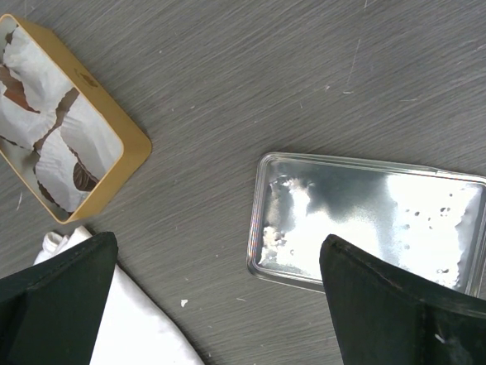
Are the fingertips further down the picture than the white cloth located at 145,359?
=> No.
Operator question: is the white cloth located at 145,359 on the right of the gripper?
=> No.
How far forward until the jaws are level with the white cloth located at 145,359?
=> 1.2 in in the pointing direction.
